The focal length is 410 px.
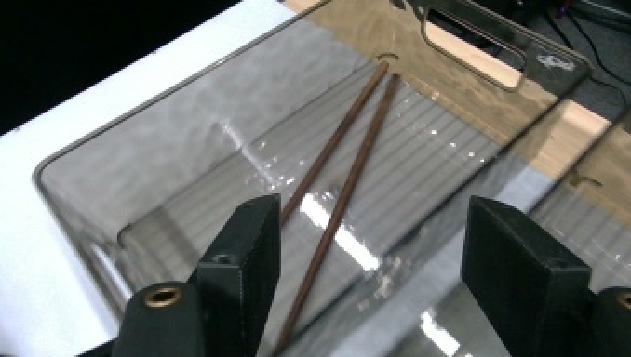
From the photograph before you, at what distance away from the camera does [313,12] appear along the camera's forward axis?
0.882ft

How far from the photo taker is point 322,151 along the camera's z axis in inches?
11.42

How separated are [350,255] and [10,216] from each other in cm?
23.9

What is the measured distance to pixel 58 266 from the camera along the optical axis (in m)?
0.263

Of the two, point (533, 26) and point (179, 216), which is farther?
point (533, 26)

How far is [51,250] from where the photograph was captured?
0.270m

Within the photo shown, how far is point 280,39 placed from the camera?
264 millimetres

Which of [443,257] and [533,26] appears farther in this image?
[533,26]

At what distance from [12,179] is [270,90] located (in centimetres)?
20.4

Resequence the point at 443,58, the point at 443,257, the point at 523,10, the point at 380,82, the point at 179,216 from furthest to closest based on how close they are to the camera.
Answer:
1. the point at 523,10
2. the point at 380,82
3. the point at 443,58
4. the point at 179,216
5. the point at 443,257

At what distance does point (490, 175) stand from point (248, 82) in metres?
0.160

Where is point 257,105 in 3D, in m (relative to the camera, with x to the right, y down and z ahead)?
(-0.040, -0.051, 0.286)

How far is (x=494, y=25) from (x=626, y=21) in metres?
1.400

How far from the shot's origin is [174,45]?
37.7 cm

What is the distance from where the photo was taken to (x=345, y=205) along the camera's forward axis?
0.264 m

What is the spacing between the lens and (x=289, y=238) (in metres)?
0.256

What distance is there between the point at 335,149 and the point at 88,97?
218mm

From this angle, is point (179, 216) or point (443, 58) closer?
point (179, 216)

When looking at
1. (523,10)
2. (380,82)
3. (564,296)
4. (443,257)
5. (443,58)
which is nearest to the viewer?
(564,296)

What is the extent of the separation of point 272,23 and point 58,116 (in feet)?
0.652

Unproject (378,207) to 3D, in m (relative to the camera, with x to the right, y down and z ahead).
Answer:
(0.042, 0.019, 0.262)

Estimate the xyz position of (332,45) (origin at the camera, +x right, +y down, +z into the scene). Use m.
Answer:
(0.013, -0.097, 0.300)

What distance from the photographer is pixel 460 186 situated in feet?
0.588
